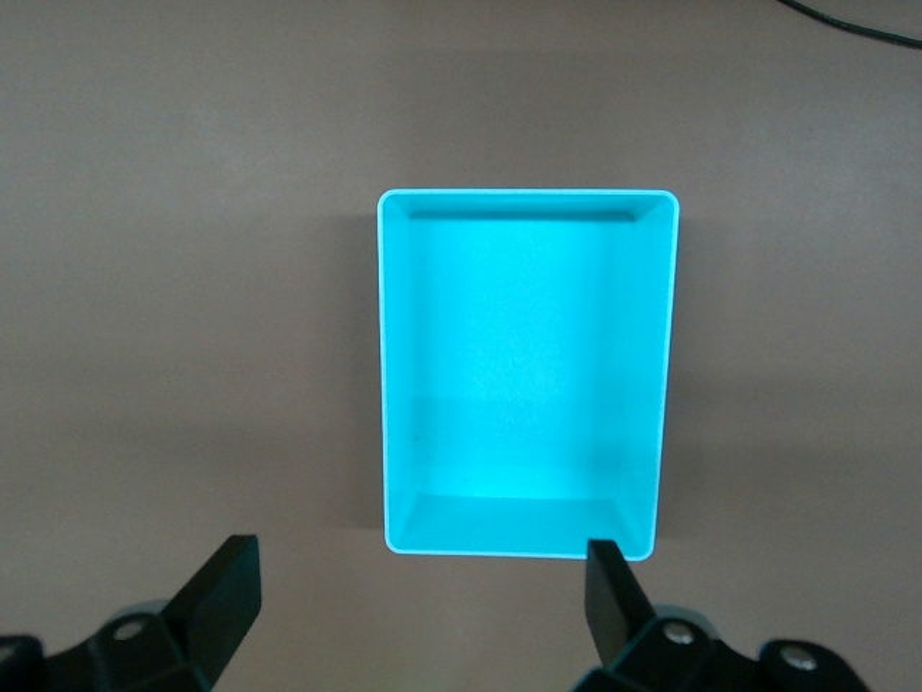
Which side of the fingers is the turquoise bin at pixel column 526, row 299 on, and how far over? Round it. Write numbers in words.

Eight centimetres to the right.

how about the turquoise bin, up or down from the gripper axis in the gripper cam?

Up.

Along the viewing direction, how far away is the turquoise bin? Round it. Write numbers in words.

Fifty-six centimetres.

